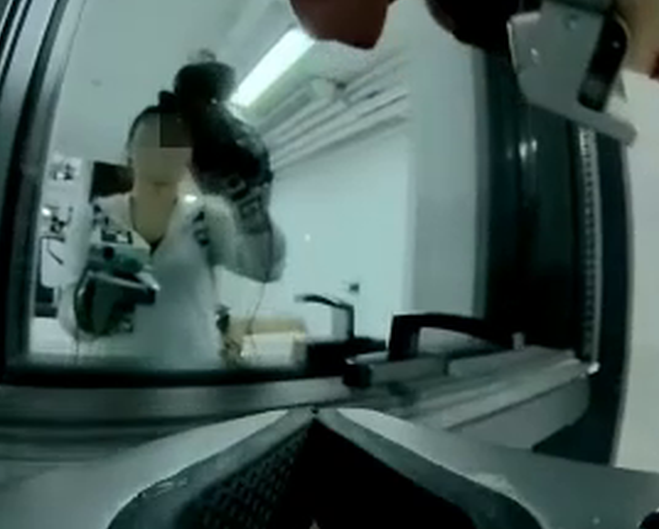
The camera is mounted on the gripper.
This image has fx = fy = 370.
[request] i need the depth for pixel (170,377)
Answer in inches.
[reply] 11 in
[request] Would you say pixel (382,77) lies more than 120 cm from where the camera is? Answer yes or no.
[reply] Yes
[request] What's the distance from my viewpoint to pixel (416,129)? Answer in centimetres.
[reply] 85 cm
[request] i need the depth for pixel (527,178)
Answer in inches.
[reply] 22 in
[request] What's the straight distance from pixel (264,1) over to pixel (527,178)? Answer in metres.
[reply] 2.03 m
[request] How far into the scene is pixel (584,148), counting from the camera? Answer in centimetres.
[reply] 48 cm
